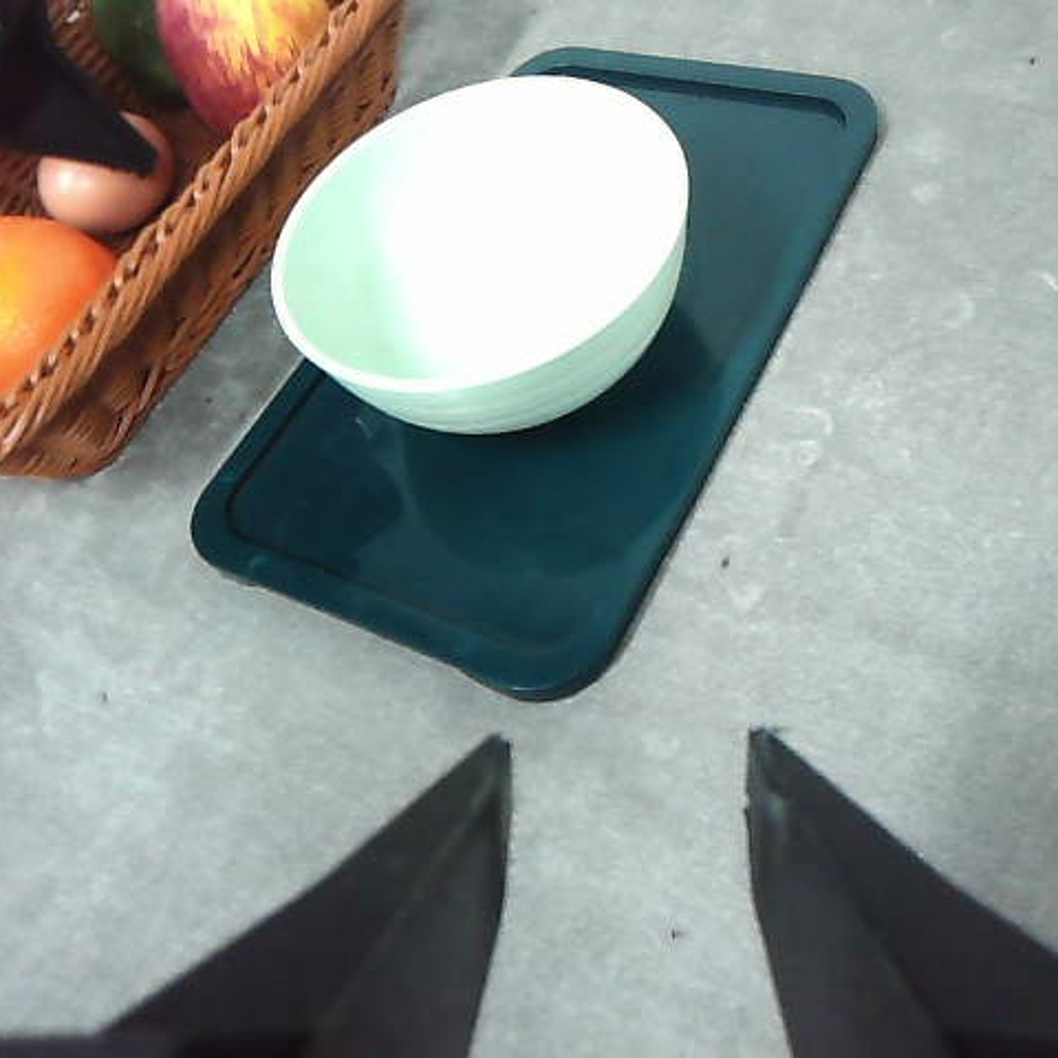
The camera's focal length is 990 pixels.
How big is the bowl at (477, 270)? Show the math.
Real size ≈ 13.1 cm
Edge pixels: (276, 254), (682, 254)
Apparent size = 682 - 276 = 406 px
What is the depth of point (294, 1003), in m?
0.07
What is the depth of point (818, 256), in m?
0.36
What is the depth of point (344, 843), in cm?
28.4
